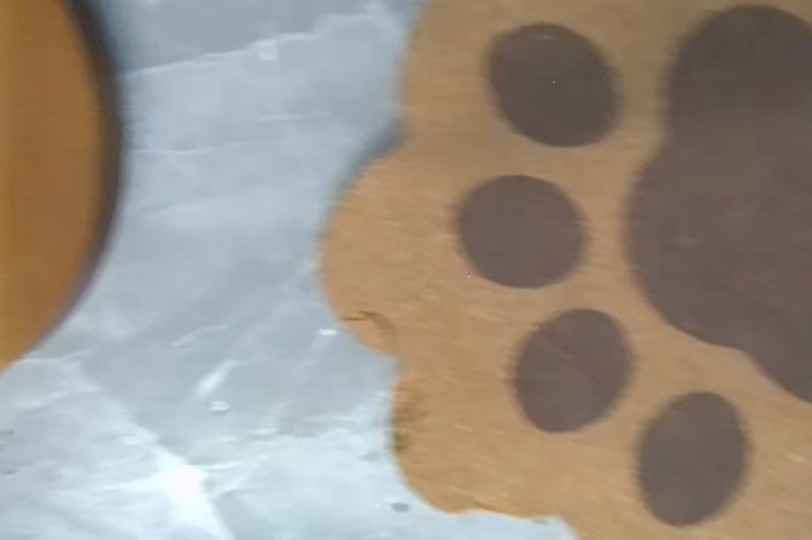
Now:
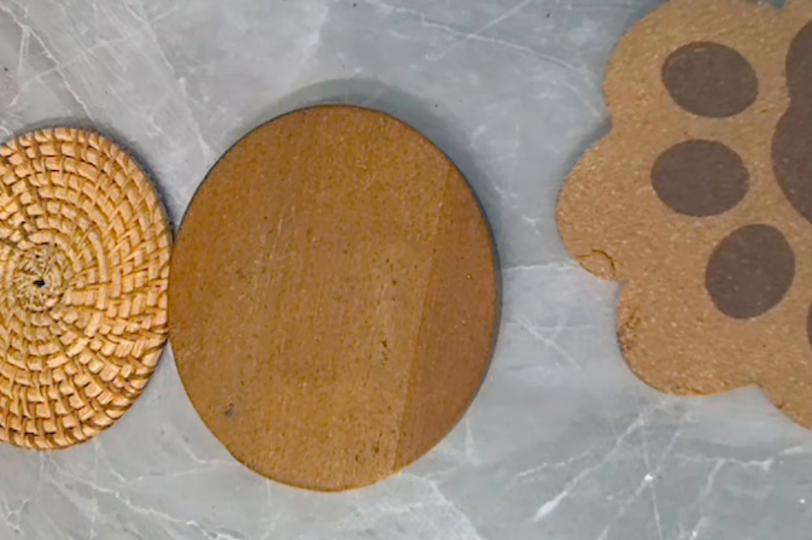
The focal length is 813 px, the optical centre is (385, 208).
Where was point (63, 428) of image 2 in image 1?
out of view
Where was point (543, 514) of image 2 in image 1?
[206, 389]
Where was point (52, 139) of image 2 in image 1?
out of view
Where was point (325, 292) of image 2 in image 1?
out of view
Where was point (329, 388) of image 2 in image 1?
out of view
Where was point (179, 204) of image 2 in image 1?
out of view
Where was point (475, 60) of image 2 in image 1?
out of view
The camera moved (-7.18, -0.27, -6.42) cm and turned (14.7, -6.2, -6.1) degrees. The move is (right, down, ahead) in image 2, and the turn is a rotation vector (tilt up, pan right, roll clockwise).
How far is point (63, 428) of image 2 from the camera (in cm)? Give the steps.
Match in image 1: out of view, so can't triangulate
Depth by eye ≈ 28.1 cm
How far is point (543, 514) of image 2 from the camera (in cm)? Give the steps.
Match in image 1: (206, 389)
Lens distortion: small, but non-square pixels can throw off triangulation
Depth by eye ≈ 23.2 cm
